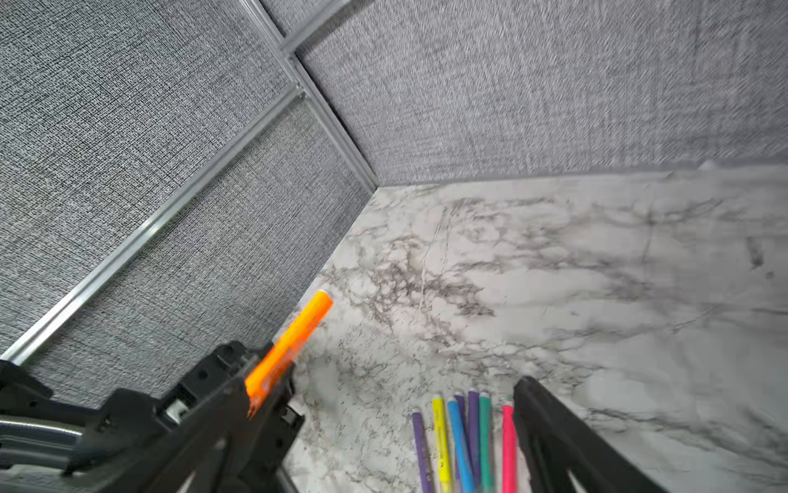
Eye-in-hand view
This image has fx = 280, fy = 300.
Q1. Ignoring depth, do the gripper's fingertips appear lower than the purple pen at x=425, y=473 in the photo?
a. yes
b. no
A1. b

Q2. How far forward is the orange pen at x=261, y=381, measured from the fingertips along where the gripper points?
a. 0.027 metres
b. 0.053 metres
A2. b

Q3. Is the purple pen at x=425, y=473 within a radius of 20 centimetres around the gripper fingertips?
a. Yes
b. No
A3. b

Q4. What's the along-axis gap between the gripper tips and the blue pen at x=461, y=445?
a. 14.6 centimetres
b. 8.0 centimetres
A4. a

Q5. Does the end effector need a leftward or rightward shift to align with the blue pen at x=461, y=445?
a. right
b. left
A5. a

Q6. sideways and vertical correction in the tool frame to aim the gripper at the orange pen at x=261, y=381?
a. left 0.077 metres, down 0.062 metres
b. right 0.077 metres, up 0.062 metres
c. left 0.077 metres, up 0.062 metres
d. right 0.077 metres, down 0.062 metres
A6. a

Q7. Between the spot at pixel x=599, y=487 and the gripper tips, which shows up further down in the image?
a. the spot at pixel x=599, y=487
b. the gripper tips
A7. a

